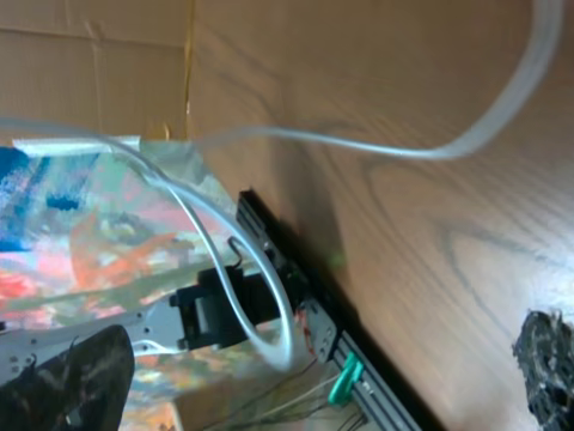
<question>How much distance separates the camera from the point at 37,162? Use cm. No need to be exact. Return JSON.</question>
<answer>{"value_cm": 83}</answer>
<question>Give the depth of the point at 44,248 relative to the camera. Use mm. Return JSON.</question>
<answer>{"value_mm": 952}</answer>
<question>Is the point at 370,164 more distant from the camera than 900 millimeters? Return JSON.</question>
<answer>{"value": false}</answer>
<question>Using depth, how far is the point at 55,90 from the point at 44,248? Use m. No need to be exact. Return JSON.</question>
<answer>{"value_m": 0.39}</answer>
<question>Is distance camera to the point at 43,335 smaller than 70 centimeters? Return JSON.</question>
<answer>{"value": true}</answer>
